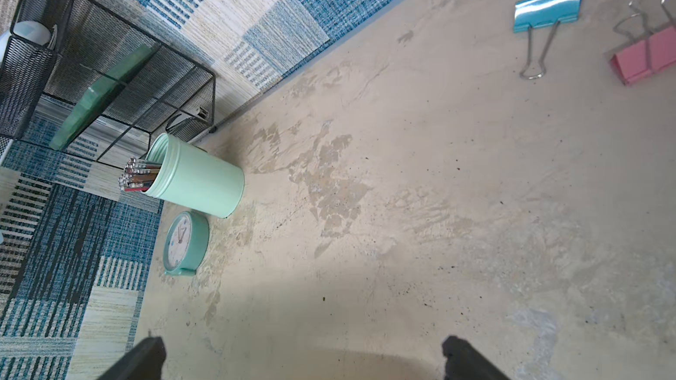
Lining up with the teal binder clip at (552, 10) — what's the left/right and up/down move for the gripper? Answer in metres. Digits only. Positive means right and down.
(+0.24, -0.11)
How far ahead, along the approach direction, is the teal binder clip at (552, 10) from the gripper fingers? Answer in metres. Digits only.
0.27
